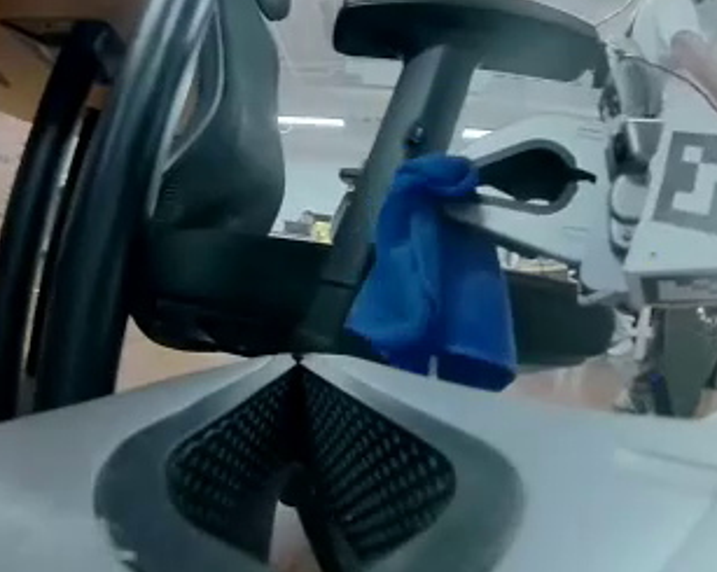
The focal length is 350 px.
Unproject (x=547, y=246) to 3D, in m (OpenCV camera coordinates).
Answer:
(0.109, -0.018, 0.200)

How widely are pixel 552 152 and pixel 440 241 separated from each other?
9.6 centimetres

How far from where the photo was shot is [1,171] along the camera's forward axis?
1667 mm

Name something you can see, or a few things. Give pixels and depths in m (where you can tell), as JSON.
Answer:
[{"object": "cloth", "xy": [440, 269]}, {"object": "armrest", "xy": [465, 26], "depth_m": 0.246}]

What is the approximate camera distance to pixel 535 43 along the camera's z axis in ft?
0.842

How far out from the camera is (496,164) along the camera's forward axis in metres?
0.235

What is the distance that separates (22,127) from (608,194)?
3203 mm

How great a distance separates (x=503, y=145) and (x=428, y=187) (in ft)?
0.211

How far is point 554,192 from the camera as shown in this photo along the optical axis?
23.5 centimetres

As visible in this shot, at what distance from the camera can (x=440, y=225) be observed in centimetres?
22.0

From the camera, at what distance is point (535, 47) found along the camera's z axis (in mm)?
261

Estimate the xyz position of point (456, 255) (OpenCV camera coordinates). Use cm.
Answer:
(6.1, -1.7, 22.3)

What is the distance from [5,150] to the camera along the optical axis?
1.647 meters

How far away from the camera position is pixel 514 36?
251 millimetres
